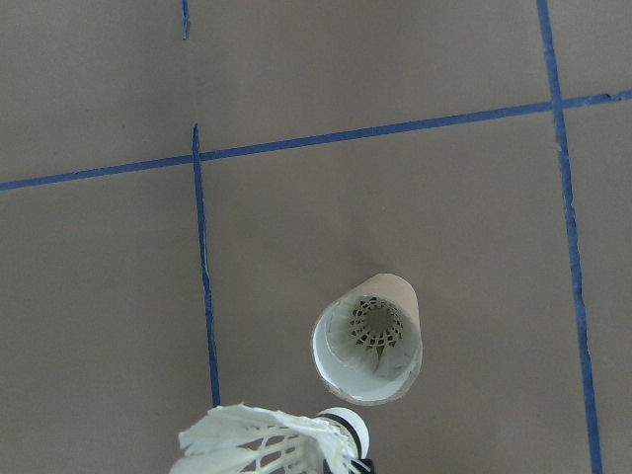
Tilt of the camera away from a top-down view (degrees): 13
